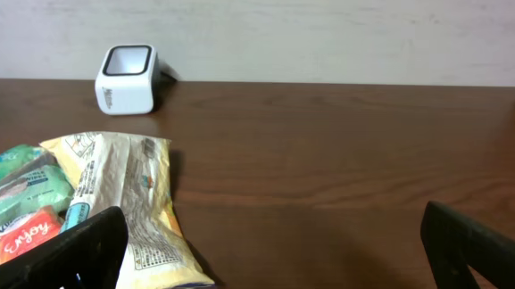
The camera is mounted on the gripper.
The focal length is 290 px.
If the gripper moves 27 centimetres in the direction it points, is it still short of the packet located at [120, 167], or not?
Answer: no
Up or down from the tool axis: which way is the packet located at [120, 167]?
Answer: down
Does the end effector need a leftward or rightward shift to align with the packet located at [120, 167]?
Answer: left
